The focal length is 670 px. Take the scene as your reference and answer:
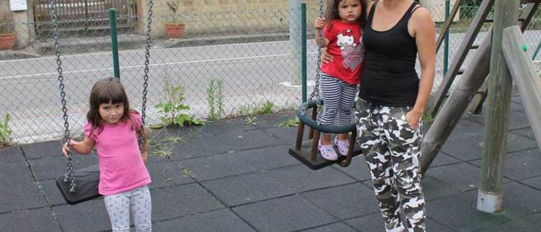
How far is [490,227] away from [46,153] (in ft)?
12.8

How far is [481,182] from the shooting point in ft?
15.1

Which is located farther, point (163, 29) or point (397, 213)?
point (163, 29)

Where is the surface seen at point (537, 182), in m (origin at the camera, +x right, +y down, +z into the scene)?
(2.10, 0.52, 5.23)

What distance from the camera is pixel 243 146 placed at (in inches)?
249

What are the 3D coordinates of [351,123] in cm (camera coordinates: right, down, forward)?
(45, 4, 371)

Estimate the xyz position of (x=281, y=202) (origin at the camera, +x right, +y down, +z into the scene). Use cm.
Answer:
(8, 63, 484)

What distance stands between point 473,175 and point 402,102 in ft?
7.49

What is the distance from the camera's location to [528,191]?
503cm

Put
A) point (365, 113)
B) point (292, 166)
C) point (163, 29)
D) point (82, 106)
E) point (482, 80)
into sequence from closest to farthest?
point (365, 113) → point (482, 80) → point (292, 166) → point (82, 106) → point (163, 29)

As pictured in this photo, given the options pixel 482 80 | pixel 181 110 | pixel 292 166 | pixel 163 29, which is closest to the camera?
pixel 482 80

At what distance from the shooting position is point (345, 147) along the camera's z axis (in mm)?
4157

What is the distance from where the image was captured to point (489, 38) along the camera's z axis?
4693 millimetres

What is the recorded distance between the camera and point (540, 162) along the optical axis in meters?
5.74

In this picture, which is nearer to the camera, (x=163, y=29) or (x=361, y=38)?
(x=361, y=38)

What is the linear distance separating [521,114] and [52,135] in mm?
5087

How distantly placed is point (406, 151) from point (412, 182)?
7.5 inches

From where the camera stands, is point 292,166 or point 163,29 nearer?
point 292,166

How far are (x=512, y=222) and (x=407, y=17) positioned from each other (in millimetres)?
1881

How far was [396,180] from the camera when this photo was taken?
3.61 meters

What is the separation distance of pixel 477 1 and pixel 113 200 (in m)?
19.5

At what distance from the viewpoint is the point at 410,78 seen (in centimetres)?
346

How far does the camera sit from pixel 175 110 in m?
7.13
